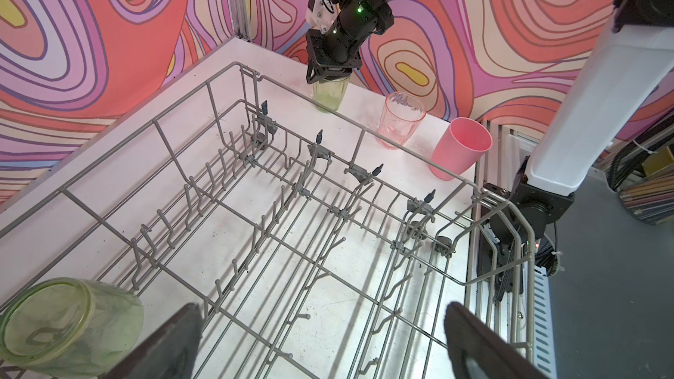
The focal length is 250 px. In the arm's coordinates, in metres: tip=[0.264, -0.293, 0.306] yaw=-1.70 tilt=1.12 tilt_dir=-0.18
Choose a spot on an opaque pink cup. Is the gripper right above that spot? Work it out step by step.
Opaque pink cup: pixel (461, 147)
Spot straight below the gripper: (296, 363)
Error right in the picture ≈ 0.274 m
Error up in the picture ≈ 0.290 m
Picture right, in the arm's axes = (cos(yaw), sin(yaw)) = (cos(-1.70), sin(-1.70)) = (-0.129, -0.992)
Picture up, in the arm's axes = (-sin(yaw), cos(yaw)) = (0.992, -0.129)
Move = error right × picture right + error up × picture up = 0.274 × (-0.129, -0.992) + 0.290 × (0.992, -0.129) = (0.252, -0.309) m
Target = tip + move = (0.264, -0.293) + (0.252, -0.309) = (0.516, -0.602) m
Length of the move = √(0.252² + (-0.309)²) = 0.399 m
Lined up (within 0.02 m)? 0.399 ≥ 0.02, so no
